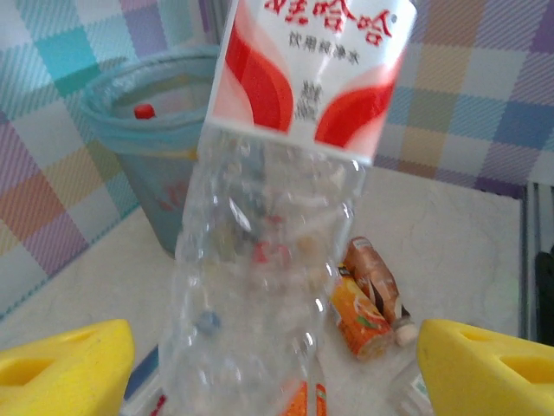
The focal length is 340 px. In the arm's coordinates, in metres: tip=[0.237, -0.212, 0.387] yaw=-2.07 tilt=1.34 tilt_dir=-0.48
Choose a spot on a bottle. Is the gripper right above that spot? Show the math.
Bottle: pixel (306, 74)
Spot straight below the gripper: below the image
Gap right in the image: about 0.013 m
Gap up in the image: about 0.047 m
Image right, in the arm's axes = (cos(yaw), sin(yaw)) = (cos(-2.07), sin(-2.07)) = (-0.479, -0.878)
Image up, in the arm's axes = (-sin(yaw), cos(yaw)) = (0.878, -0.479)
Move = gap right * image right + gap up * image up = 0.013 * (-0.479, -0.878) + 0.047 * (0.878, -0.479) = (0.035, -0.034) m
Target = tip + move = (0.237, -0.212) + (0.035, -0.034) = (0.272, -0.246) m
Length of the move = sqrt(0.035^2 + (-0.034)^2) = 0.049 m
Lined up (within 0.02 m)? 0.049 >= 0.02, so no
